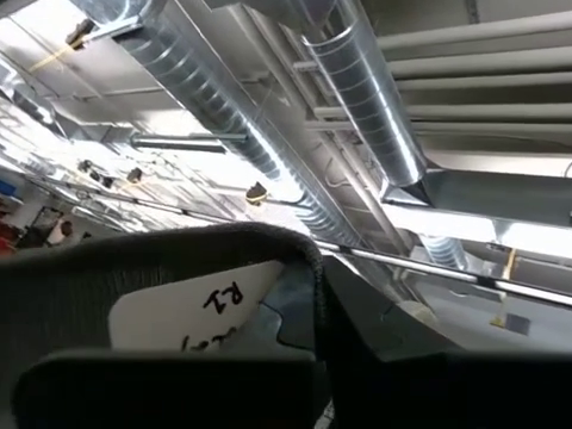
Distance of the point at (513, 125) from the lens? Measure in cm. I'd estimate 276.2 cm.
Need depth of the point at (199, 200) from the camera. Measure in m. About 5.748 m from the camera.
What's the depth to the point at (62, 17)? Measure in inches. Its depth is about 138.7 in.
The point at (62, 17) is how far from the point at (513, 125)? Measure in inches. I'd say 156.7 in.
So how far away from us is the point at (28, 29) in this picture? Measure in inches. The depth is 154.0 in.
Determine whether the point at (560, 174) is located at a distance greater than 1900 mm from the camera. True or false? true
